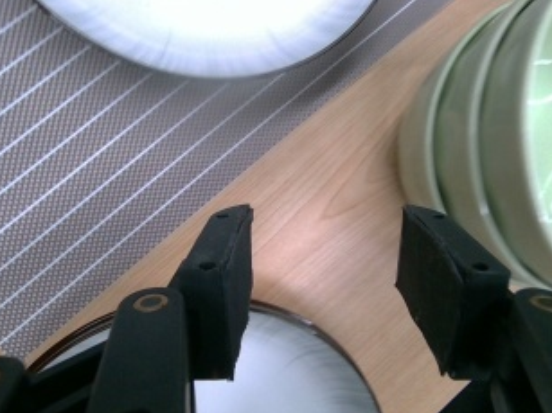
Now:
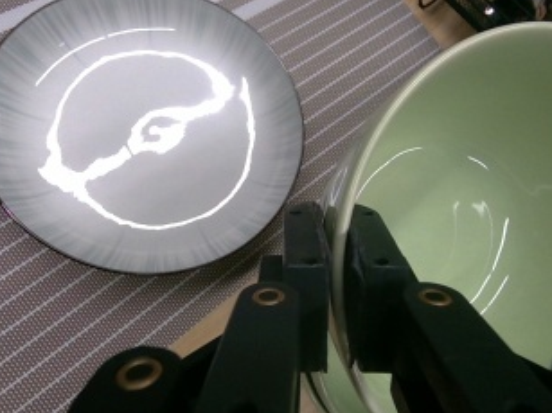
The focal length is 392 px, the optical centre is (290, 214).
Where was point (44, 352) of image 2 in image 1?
[96, 177]
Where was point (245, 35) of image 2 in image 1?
out of view
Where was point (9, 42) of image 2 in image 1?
out of view
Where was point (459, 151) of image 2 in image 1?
out of view
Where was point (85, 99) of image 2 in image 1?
out of view
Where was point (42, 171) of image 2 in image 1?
out of view
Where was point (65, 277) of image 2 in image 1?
[107, 89]
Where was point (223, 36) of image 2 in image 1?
out of view
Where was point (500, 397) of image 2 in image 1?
on the gripper
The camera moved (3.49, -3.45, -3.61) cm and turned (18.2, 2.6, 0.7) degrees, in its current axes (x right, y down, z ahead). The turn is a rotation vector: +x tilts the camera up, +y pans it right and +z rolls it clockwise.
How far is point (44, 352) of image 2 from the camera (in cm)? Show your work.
Same point in image 1: (96, 177)
Lens distortion: small
Without the rotation = (96, 177) rotated by (-18.2, -2.6, -0.7) degrees = (69, 306)
Shift in y = 306 - 352 = -46 px
Pixels from centre = 306 - 214 = 92 px
Depth = (focal length * move down - pixels from centre * move ahead) / shift = (392 * (-3.45) - 92 * (-3.61)) / (-46) = (-1352.4 - (-332.12)) / (-46) = -1020.28 / (-46) = 22.2 cm
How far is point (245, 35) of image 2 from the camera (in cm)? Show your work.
Same point in image 1: out of view, so can't triangulate
Depth: about 25.4 cm
